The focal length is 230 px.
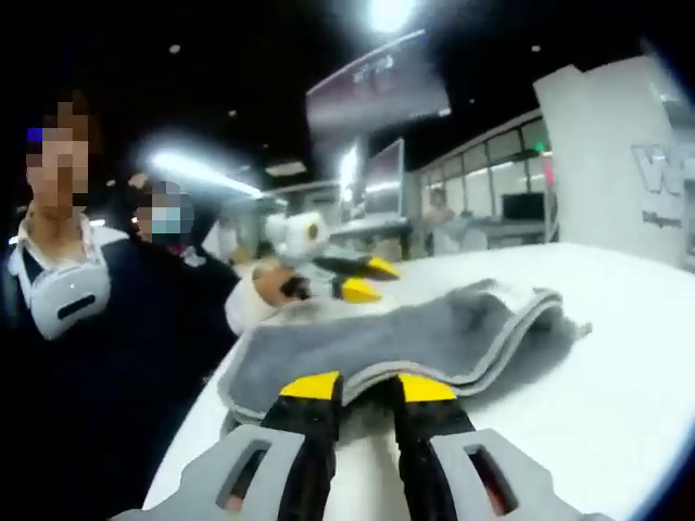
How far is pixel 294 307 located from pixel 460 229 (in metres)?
2.278

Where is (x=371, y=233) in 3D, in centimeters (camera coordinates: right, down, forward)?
(2.8, -10.2, 65.5)

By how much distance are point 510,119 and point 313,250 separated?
402.6 centimetres

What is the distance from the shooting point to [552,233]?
1942 millimetres

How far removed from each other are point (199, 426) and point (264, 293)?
0.823 ft

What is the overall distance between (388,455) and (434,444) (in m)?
0.063

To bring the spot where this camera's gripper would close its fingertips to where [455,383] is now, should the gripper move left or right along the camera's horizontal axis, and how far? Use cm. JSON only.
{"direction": "right", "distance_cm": 5.3}

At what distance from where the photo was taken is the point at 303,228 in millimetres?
323

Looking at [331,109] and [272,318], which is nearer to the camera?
[272,318]

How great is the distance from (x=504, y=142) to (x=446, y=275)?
13.120 ft

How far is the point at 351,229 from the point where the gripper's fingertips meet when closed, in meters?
0.536

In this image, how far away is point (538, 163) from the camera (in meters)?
2.468

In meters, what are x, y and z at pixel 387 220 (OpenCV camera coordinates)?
(0.070, -0.137, 0.638)

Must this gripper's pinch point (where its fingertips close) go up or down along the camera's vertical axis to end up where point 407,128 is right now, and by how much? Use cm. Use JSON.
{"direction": "up", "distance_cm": 48.0}

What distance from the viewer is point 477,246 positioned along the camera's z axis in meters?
2.125

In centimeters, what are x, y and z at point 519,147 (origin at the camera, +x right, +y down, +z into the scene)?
(255.6, -199.2, 270.7)

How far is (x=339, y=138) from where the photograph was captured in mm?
783

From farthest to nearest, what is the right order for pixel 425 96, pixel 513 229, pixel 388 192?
pixel 513 229 > pixel 388 192 > pixel 425 96

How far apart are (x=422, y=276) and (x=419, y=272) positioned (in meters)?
0.040

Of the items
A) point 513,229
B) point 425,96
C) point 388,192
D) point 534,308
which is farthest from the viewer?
point 513,229

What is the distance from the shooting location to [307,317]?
36.2 centimetres

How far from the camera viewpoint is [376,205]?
810 mm

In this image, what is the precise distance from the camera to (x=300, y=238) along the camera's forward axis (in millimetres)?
321

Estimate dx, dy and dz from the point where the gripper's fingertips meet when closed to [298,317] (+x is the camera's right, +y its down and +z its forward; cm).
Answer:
(-11.6, 2.3, 23.5)

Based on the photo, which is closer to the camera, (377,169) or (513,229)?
(377,169)

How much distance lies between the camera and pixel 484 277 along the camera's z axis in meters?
0.463

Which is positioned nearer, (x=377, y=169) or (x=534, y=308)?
(x=534, y=308)
